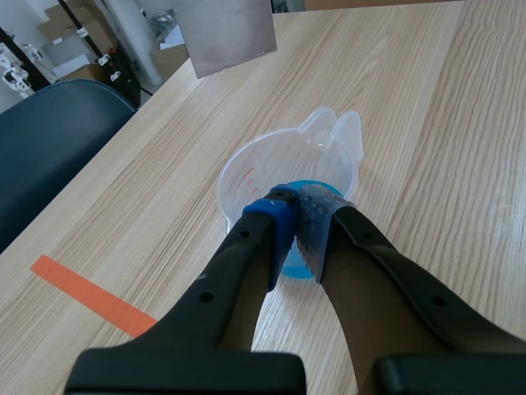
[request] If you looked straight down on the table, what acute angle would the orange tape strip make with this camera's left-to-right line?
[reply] about 28°
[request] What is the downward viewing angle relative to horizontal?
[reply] about 48°
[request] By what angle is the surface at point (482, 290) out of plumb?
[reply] about 90°
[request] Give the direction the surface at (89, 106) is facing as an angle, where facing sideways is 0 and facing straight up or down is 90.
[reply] about 28°
